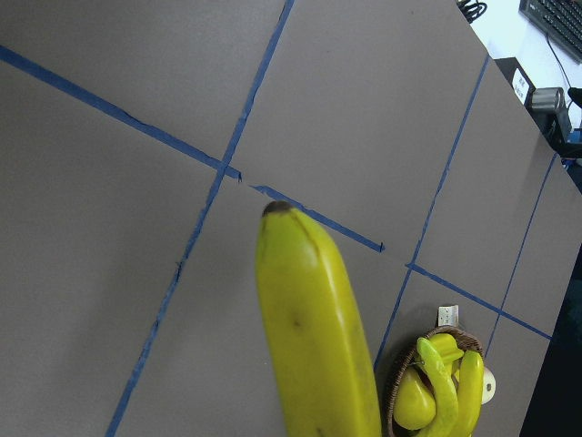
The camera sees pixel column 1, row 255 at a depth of 33 cm.
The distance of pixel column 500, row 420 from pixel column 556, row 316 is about 35 cm.
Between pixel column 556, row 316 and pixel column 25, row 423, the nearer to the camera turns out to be pixel column 25, row 423.
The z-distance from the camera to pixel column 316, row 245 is 17 cm.
